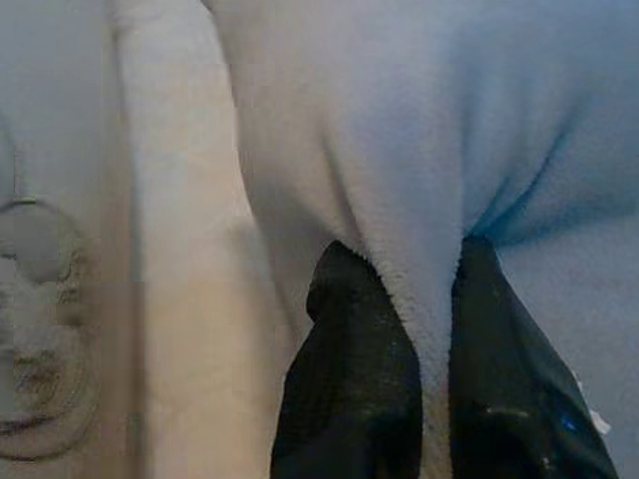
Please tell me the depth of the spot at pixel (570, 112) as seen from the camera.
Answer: 10.0 centimetres from the camera.
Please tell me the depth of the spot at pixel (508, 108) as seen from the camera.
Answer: 9.1 centimetres from the camera.
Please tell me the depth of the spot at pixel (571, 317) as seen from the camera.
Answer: 9.7 centimetres from the camera.
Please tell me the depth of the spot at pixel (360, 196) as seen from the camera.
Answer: 7.6 centimetres from the camera.
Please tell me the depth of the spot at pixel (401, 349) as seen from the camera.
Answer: 6.4 centimetres from the camera.
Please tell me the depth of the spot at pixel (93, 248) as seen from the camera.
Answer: 24.9 centimetres from the camera.
